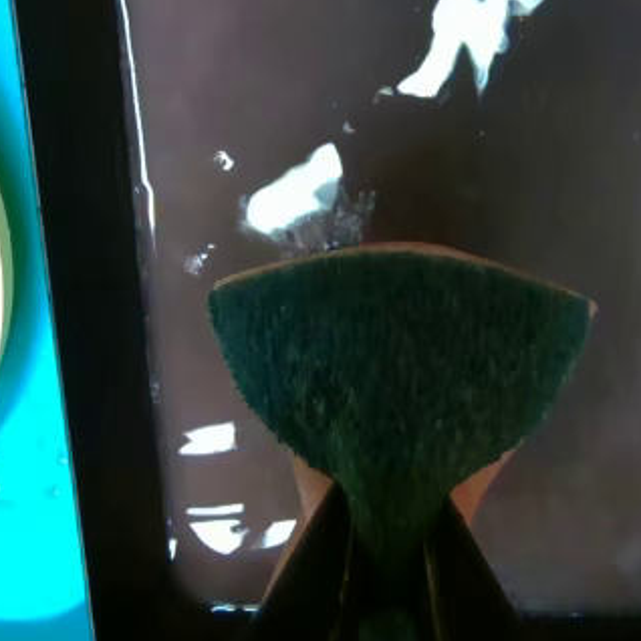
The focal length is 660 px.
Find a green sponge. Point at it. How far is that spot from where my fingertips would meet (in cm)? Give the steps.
Where the fingertips would meet: pixel (383, 519), depth ≈ 9.5 cm
Green sponge: pixel (402, 345), depth ≈ 8.6 cm
Ahead = object depth - fingertip depth = 8.6 - 9.5 = -0.9 cm
Right of the fingertips ≈ 0.2 cm
Down from the fingertips ≈ -2.6 cm
Distance = √(ahead² + right² + down²) = √((-0.9)² + 0.2² + (-2.6)²) = 2.8 cm
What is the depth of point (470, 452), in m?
0.082
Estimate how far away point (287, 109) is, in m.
0.178
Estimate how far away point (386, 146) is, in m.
0.180
